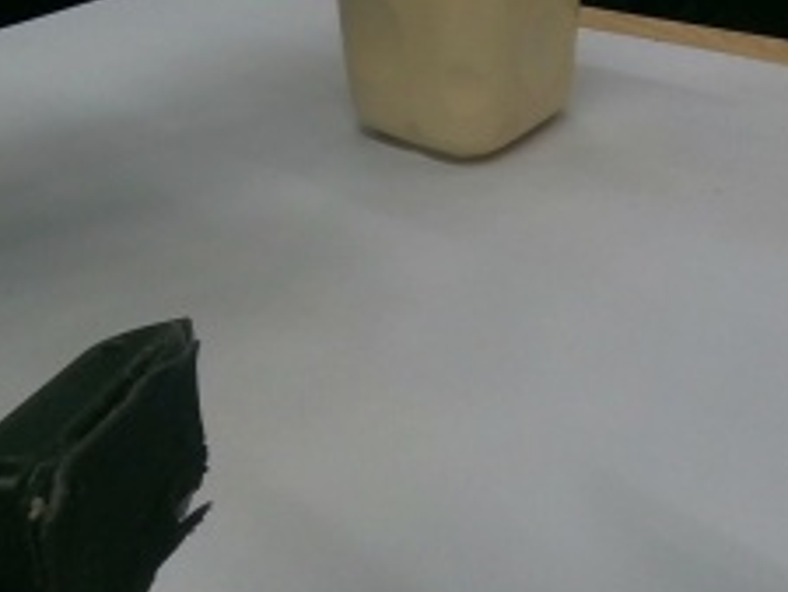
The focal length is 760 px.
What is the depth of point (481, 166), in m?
0.324
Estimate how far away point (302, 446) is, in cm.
20.5
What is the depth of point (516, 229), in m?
0.283
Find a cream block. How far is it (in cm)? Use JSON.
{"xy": [460, 15], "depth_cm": 28.1}
